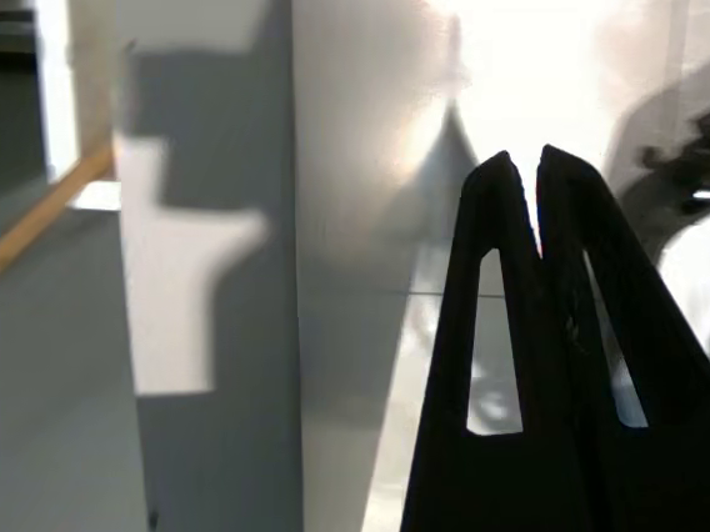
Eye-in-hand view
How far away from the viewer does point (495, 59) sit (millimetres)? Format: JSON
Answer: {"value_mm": 872}
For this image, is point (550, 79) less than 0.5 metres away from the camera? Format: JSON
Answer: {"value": false}
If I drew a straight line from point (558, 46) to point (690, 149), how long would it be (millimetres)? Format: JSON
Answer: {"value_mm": 182}
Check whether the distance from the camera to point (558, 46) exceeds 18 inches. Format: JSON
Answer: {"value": true}
